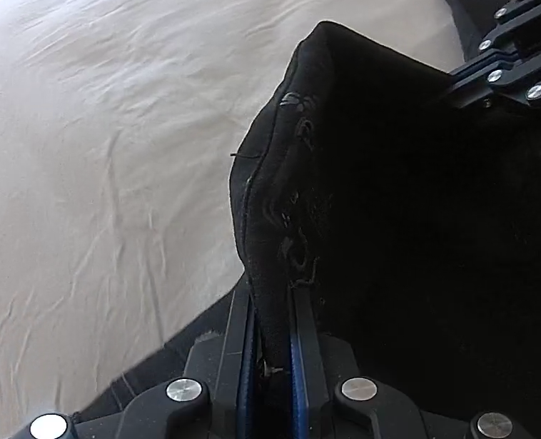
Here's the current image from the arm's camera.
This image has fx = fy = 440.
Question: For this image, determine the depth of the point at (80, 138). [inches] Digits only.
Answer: 16.9

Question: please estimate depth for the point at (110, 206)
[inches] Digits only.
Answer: 14.6

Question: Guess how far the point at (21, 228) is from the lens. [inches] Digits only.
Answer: 14.5

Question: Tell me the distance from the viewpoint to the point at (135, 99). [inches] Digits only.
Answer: 17.9

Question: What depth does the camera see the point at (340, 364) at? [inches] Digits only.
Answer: 3.5

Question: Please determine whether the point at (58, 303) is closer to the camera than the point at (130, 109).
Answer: yes

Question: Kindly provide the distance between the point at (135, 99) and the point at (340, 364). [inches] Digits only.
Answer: 17.0

